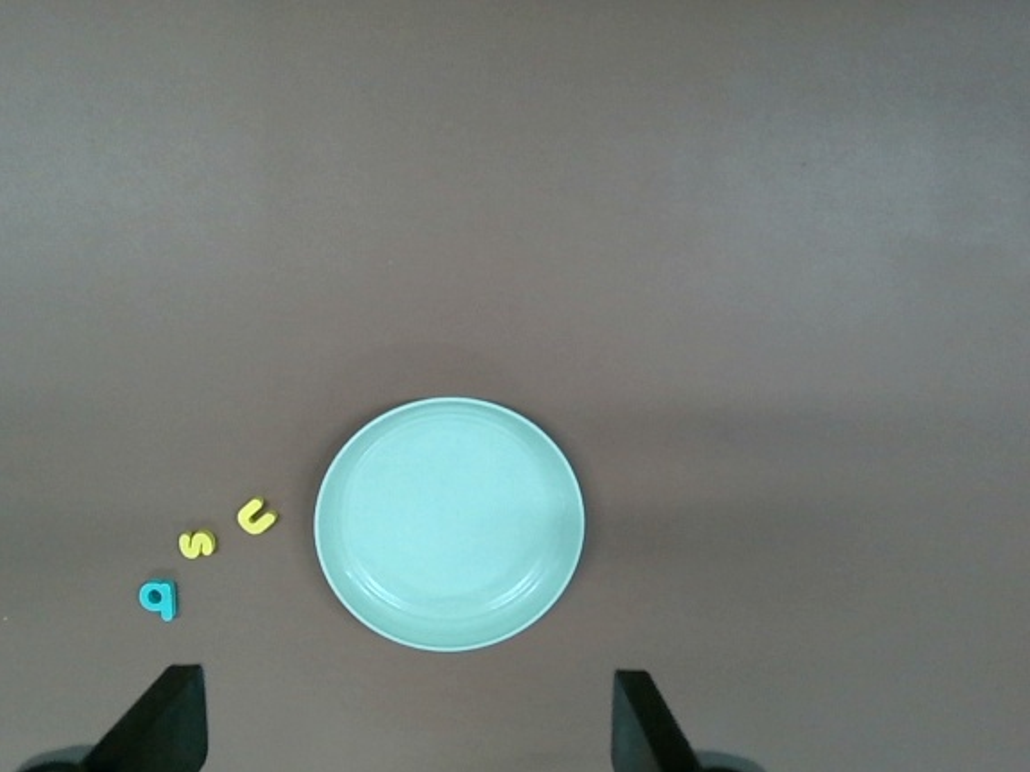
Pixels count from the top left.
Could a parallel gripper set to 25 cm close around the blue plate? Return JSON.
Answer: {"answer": true}
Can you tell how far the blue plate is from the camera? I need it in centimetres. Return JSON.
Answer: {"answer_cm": 52.7}
